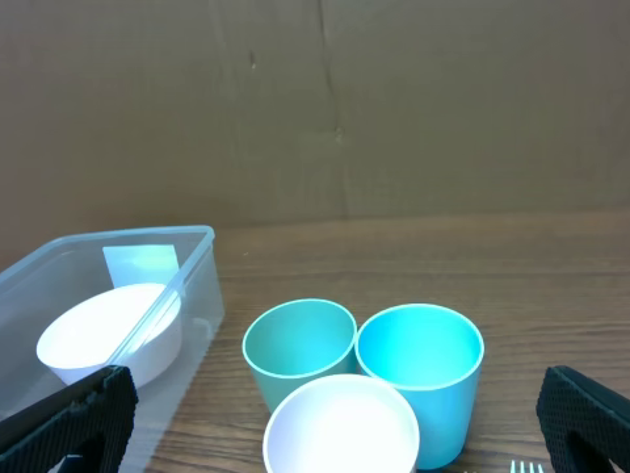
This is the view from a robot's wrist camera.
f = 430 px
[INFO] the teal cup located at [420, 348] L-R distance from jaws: Right: 6 centimetres.
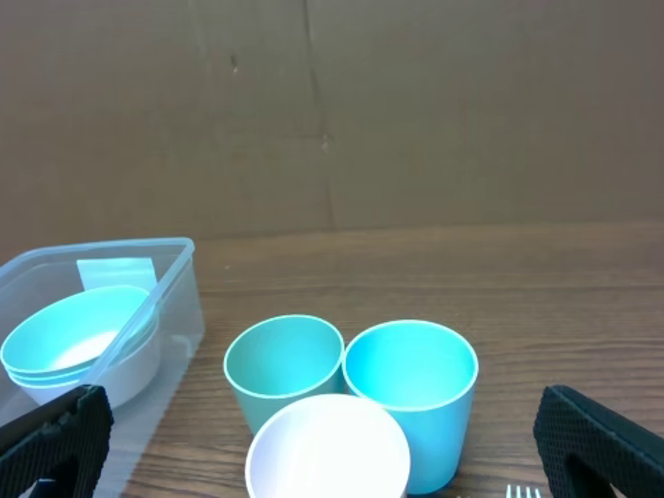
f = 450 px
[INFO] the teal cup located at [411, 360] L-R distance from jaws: Right: 6 centimetres.
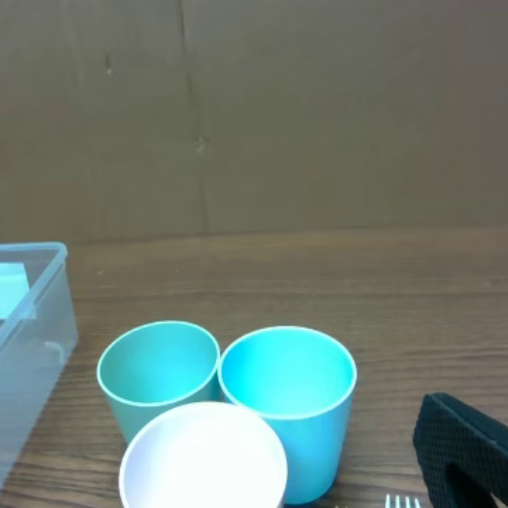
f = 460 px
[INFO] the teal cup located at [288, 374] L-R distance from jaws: Right: 6 centimetres.
